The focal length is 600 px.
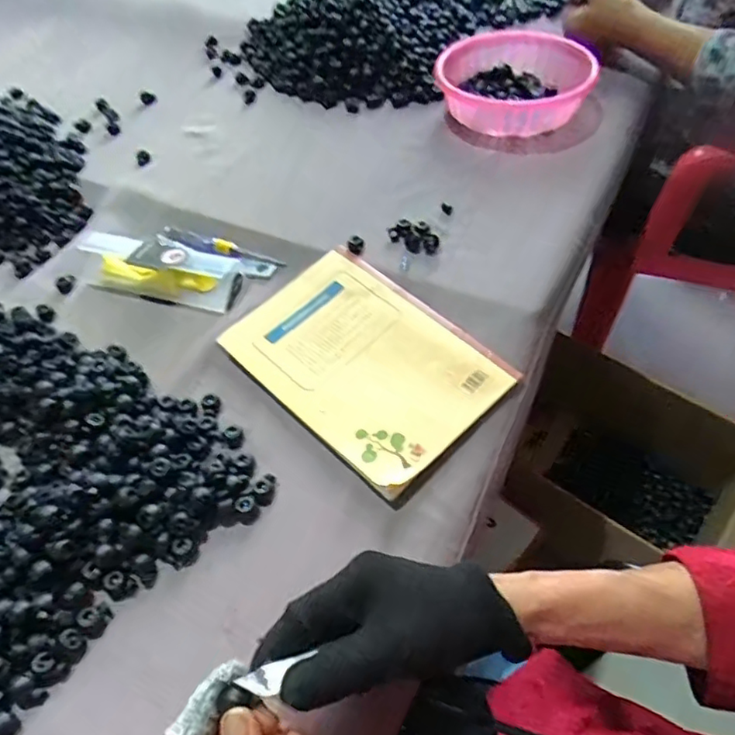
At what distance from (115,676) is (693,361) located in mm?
1139

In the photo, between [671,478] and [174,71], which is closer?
[174,71]

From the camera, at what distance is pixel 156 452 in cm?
42.6

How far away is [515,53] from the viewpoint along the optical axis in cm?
73.4

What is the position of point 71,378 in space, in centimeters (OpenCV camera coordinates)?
(-23.1, 0.9, 47.0)

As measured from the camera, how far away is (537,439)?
953 millimetres

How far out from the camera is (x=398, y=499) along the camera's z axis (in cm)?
41.7

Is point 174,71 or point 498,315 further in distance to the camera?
point 174,71

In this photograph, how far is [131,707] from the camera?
34.4 cm

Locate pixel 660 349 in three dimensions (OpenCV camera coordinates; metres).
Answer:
(0.544, -0.034, 1.115)

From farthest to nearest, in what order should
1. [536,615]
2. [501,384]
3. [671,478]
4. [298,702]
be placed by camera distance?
[671,478] > [501,384] > [536,615] > [298,702]

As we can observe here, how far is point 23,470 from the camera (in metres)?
0.443

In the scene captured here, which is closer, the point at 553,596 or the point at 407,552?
the point at 553,596

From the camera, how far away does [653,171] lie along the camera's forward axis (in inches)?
29.47

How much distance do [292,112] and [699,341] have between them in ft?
2.725

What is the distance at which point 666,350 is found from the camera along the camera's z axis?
112.2 cm

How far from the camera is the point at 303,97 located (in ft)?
2.463

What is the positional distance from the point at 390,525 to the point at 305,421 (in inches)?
4.10

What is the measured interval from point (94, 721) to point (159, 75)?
2.438ft

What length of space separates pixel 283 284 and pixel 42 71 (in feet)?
1.890

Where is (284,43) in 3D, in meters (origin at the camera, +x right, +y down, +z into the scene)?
(-0.110, -0.431, 0.799)

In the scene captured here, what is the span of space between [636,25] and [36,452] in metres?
0.777

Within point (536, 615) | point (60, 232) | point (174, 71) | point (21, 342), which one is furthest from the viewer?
point (174, 71)
